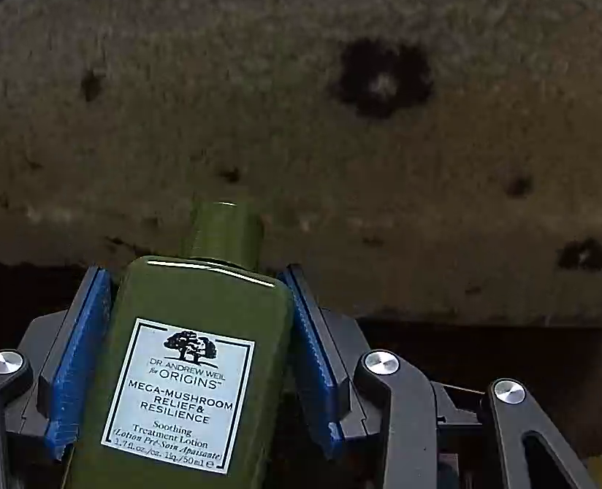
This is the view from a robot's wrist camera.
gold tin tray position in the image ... gold tin tray not found
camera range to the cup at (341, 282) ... not in the image
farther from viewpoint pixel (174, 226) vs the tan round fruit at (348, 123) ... not in this picture
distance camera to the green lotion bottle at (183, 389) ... 89 millimeters
